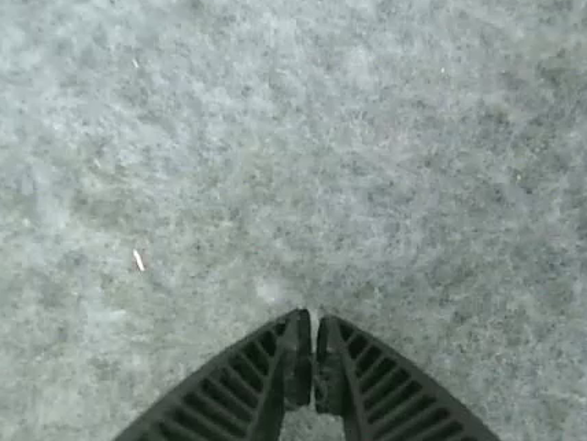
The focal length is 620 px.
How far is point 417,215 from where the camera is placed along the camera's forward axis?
14.0cm

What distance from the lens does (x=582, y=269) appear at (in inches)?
5.63

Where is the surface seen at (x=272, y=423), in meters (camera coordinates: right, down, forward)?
(-0.004, 0.034, 0.106)

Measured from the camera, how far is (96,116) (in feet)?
0.442

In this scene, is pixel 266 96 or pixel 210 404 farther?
pixel 266 96

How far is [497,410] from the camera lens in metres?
0.139

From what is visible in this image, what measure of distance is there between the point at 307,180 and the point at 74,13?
60 millimetres

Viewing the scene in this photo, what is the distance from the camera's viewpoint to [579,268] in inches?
5.63

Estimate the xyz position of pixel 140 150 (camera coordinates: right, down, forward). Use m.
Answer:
(-0.032, -0.015, 0.135)

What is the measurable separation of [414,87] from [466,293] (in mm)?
49

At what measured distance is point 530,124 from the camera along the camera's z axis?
144mm

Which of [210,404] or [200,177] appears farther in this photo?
[200,177]

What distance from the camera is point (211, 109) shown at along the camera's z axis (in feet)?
0.450

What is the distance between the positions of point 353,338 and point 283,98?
5.6cm

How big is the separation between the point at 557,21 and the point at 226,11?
0.258ft

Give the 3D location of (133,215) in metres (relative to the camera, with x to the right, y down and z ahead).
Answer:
(-0.033, -0.001, 0.134)

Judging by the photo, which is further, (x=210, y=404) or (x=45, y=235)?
(x=45, y=235)

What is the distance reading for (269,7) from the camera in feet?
0.460

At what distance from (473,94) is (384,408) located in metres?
0.079

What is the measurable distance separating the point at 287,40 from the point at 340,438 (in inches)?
3.49

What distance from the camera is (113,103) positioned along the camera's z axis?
13.5cm
